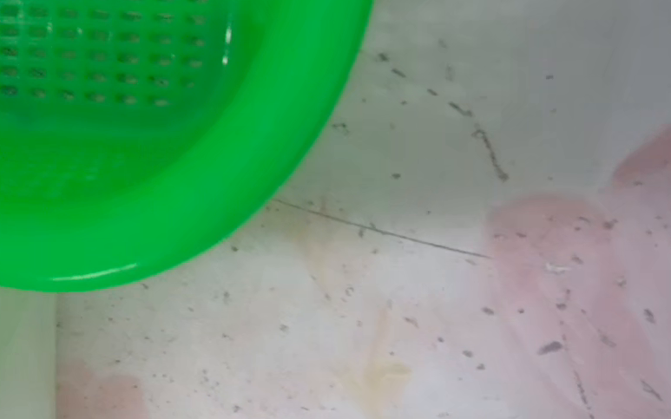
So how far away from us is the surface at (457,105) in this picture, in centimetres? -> Close to 21 centimetres.
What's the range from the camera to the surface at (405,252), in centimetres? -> That's 21 centimetres.
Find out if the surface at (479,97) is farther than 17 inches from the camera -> no
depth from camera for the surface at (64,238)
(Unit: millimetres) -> 114 millimetres from the camera.
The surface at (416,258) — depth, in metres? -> Roughly 0.21 metres from the viewpoint.
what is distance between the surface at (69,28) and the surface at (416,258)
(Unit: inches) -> Best guess: 6 inches.
